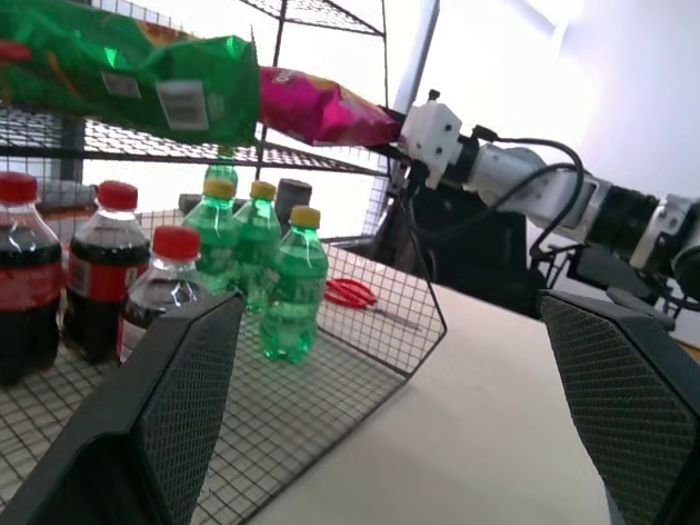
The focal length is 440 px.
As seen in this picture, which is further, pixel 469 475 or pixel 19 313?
pixel 469 475

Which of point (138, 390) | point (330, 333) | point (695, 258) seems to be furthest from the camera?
point (330, 333)

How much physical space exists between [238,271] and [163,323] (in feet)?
1.363

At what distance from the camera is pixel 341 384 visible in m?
0.436

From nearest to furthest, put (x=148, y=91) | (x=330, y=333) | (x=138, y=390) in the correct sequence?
(x=138, y=390) → (x=148, y=91) → (x=330, y=333)

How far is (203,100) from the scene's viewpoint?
0.715 ft

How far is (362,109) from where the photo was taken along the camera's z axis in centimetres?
32.9

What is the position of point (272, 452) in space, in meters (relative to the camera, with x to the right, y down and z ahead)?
(-0.058, 0.143, 0.328)

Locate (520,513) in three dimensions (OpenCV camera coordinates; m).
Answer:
(0.132, 0.194, 0.333)

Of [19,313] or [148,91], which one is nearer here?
[148,91]

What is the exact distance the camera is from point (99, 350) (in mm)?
364

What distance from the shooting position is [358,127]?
32.4 cm

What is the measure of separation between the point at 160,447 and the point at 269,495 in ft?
0.862

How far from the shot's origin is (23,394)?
0.318m

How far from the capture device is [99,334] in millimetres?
357

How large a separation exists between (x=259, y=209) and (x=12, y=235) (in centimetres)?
23.4

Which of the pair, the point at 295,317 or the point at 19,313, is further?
the point at 295,317

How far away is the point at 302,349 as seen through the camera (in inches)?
17.61

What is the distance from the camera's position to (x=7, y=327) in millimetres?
298

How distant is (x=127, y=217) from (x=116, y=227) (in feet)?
0.039

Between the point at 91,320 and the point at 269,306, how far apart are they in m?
0.150

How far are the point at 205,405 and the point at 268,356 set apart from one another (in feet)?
1.235

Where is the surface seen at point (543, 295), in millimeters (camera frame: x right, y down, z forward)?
(47, 8, 106)
